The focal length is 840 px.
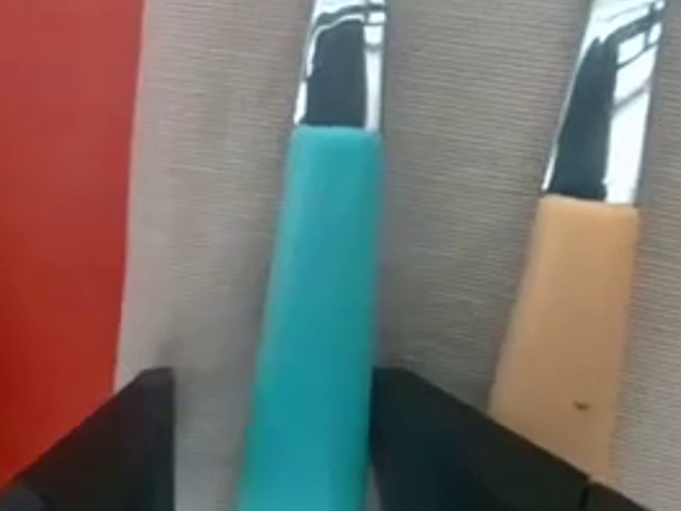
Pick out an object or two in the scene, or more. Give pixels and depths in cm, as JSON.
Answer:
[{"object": "teal-handled utensil", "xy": [318, 272], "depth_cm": 9.5}]

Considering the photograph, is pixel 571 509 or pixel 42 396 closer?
pixel 571 509

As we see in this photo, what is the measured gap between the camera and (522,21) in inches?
3.73

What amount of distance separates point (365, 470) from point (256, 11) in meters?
0.055

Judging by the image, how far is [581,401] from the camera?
0.098 meters

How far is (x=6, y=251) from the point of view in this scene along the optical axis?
0.109m

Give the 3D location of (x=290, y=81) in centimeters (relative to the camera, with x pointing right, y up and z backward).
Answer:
(-0.6, 2.0, -9.6)

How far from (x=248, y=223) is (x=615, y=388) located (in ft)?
0.148

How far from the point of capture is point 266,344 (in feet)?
0.317

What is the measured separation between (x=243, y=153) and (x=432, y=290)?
2.7 centimetres

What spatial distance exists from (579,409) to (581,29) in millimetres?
41

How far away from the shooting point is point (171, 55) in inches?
3.83

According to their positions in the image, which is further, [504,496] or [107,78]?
[107,78]

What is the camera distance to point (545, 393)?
98 mm

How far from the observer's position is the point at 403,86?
9.7 centimetres

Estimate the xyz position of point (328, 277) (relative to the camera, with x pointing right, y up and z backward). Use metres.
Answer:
(-0.002, -0.002, -0.095)

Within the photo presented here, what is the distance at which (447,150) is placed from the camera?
3.87 inches

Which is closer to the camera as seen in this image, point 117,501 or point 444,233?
point 117,501
